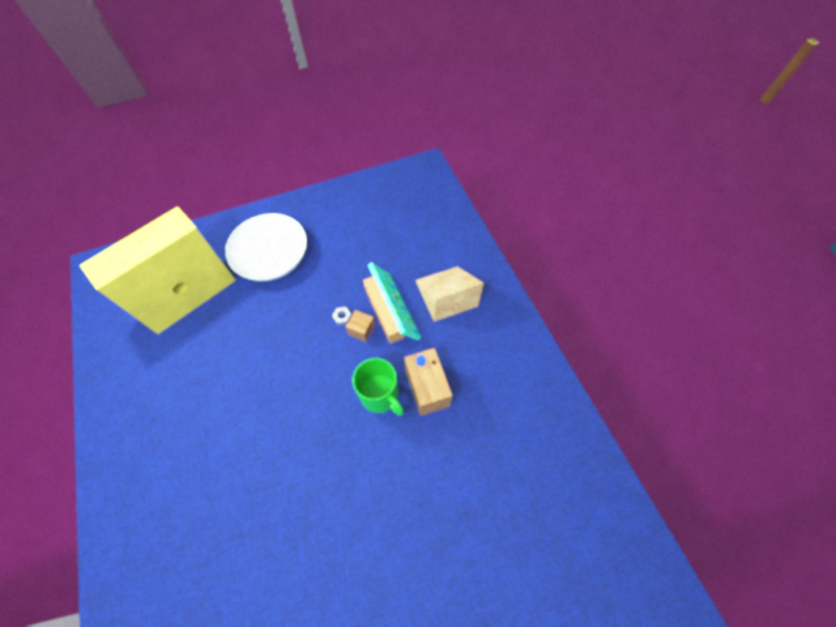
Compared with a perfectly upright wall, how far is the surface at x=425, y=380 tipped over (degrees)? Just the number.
90
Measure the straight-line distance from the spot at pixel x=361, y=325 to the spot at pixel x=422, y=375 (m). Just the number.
0.17
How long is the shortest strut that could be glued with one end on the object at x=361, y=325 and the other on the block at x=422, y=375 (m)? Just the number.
0.10
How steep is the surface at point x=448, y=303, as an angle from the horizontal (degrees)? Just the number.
90
